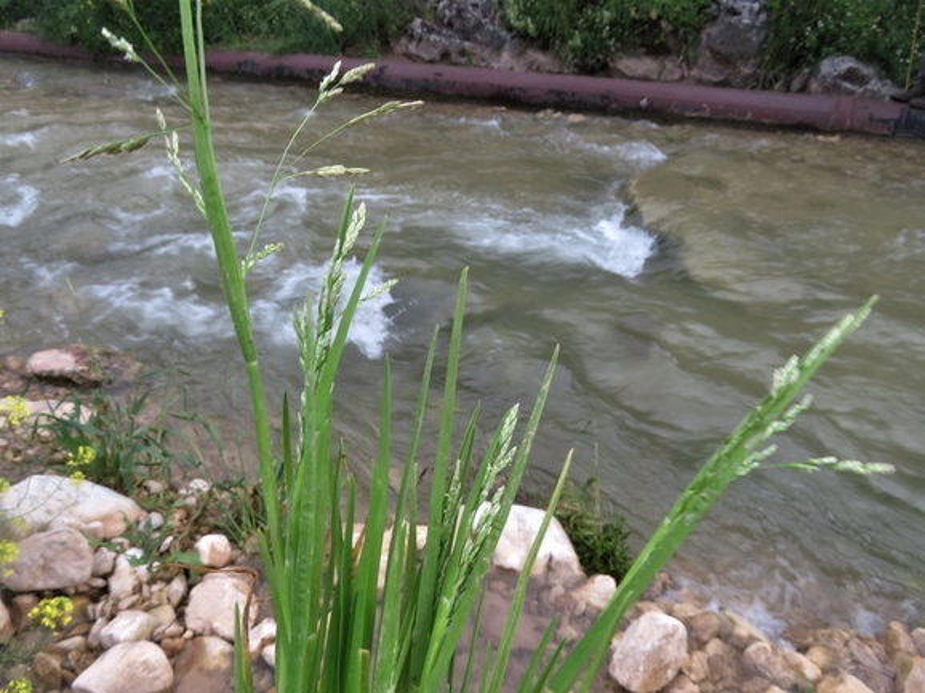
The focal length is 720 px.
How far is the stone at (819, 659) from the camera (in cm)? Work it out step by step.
Edges: (809, 646), (832, 667)
Actual span ≈ 9.2 cm
Apparent span = √((832 − 809)² + (667 − 646)²) = 31 px
Depth = focal length × actual span ÷ apparent span = 720 × 9.2 ÷ 31 = 213.7 cm
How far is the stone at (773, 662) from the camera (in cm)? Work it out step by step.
Edges: (744, 651), (797, 679)
Actual span ≈ 17.1 cm
Apparent span = √((797 − 744)² + (679 − 651)²) = 60 px
Depth = focal length × actual span ÷ apparent span = 720 × 17.1 ÷ 60 = 205.2 cm
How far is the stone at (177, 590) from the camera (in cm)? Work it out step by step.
Edges: (186, 578), (167, 600)
Actual span ≈ 8.2 cm
Apparent span = √((186 − 167)² + (600 − 578)²) = 29 px
Depth = focal length × actual span ÷ apparent span = 720 × 8.2 ÷ 29 = 203.6 cm
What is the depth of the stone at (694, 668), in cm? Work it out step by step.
Edges: (695, 650), (695, 682)
Actual span ≈ 8.9 cm
Apparent span = 682 − 650 = 32 px
Depth = focal length × actual span ÷ apparent span = 720 × 8.9 ÷ 32 = 200.2 cm
